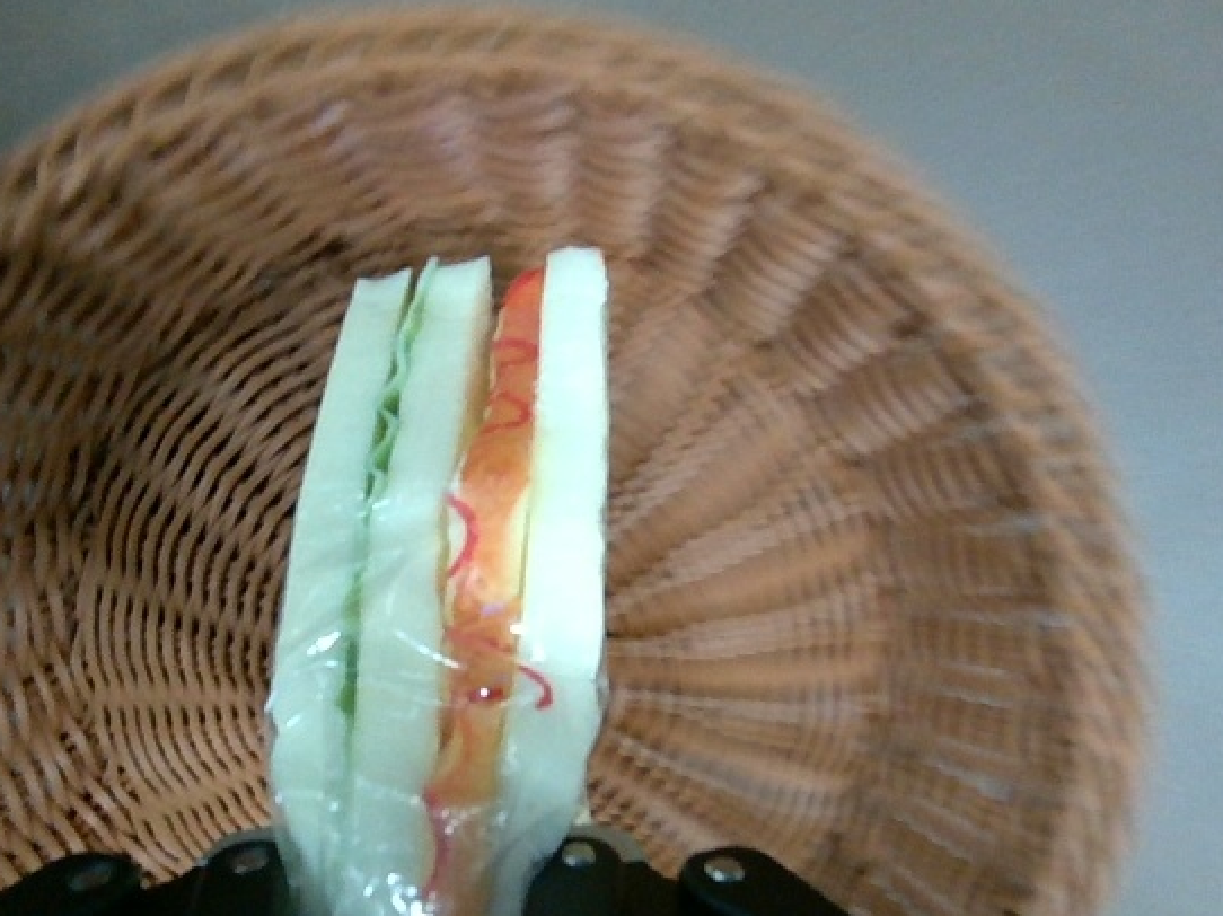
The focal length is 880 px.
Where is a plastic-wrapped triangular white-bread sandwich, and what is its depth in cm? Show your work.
Position in the image: (436, 707)
Edges: (279, 636), (602, 639)
Size in pixels = √((602 - 279)² + (639 - 636)²) = 323 px
Physical size ≈ 4.5 cm
Distance from the camera = focal length · physical size / size in pixels = 880 · 4.5 / 323 = 12.3 cm
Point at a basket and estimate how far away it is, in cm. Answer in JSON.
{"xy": [876, 673], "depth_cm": 22.2}
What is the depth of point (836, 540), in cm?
21.6
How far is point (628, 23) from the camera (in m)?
0.211
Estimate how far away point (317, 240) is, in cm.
20.9
